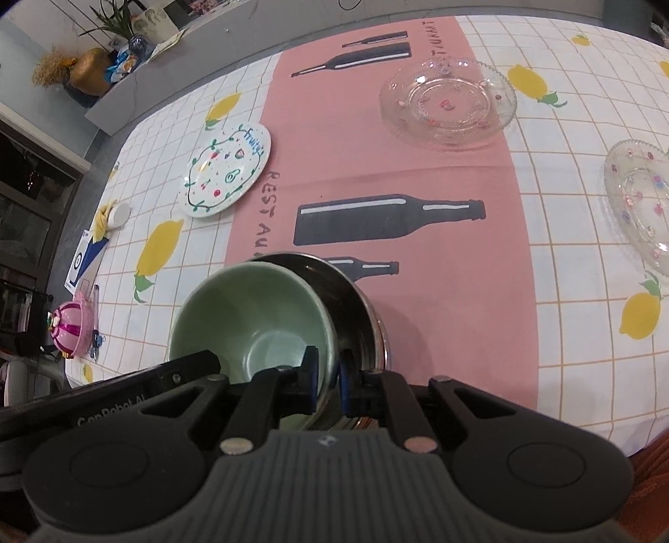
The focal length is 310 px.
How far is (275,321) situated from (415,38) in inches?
16.67

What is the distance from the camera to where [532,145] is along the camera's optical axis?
23.2 cm

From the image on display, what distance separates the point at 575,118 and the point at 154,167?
609 millimetres

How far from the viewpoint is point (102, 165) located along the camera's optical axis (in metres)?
1.624

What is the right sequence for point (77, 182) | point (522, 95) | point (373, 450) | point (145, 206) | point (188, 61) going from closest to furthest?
point (373, 450), point (522, 95), point (145, 206), point (188, 61), point (77, 182)

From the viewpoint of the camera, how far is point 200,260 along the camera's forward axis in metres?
0.336

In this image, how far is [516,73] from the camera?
259 millimetres

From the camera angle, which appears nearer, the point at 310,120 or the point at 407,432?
the point at 407,432

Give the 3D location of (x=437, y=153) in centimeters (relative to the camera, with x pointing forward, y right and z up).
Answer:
(26.6, 10.2, 12.2)

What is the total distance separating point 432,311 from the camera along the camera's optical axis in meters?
0.230

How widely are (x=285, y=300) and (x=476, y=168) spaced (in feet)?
0.692

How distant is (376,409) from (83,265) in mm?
543

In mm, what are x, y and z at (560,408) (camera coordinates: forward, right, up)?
(169, 169, -93)

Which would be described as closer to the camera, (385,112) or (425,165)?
(425,165)

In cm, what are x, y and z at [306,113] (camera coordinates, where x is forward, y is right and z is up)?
(34.6, -2.9, 20.8)

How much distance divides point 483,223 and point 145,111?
215.8 cm

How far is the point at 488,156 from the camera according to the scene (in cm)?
24.6

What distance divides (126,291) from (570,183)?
547 mm

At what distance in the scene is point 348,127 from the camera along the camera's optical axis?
315 millimetres

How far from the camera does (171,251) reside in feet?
1.188

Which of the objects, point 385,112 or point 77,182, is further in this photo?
point 77,182

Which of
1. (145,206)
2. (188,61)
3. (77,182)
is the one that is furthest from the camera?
(77,182)

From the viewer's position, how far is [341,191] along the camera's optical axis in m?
0.292
